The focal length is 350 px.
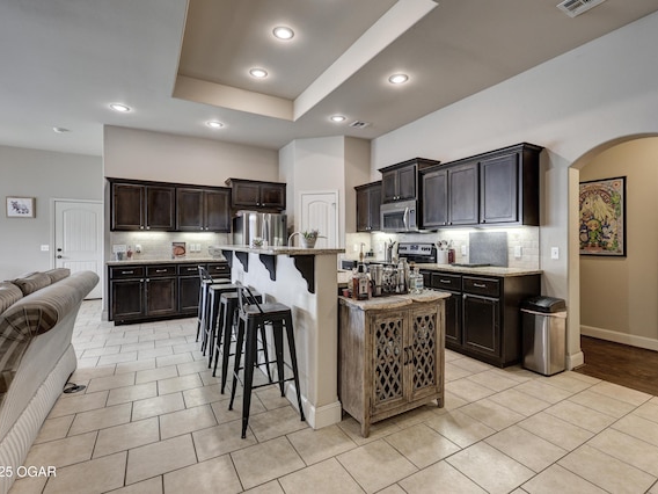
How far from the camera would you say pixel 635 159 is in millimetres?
4037

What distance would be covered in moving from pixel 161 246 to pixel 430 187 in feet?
15.2

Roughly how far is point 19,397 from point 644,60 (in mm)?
5133

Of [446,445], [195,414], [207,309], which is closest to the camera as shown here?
[446,445]

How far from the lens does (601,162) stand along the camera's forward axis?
14.4 ft

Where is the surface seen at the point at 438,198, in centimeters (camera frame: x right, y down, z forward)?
(146, -64, 454)

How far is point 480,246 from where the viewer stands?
4.34 meters

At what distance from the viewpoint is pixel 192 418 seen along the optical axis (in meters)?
2.57

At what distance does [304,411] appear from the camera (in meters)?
2.54

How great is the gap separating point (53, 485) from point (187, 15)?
3545 millimetres

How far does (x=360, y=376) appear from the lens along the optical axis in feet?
7.51

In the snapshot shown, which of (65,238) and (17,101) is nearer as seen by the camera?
(17,101)

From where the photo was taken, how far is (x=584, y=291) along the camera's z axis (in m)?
4.57

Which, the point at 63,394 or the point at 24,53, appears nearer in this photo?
the point at 63,394

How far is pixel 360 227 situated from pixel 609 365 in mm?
3890

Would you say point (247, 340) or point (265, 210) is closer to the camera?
point (247, 340)

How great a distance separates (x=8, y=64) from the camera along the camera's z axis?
3.72 metres

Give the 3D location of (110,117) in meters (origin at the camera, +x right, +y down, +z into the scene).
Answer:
(-3.28, -1.94, 5.33)

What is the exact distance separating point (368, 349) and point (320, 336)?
0.37 m

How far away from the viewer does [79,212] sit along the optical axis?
7.60 m

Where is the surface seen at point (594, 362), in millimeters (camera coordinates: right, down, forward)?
(2830, 1226, 3566)

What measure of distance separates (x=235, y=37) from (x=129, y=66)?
119 centimetres

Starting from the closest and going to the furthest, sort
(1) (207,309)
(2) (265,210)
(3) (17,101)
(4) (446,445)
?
(4) (446,445) < (1) (207,309) < (3) (17,101) < (2) (265,210)
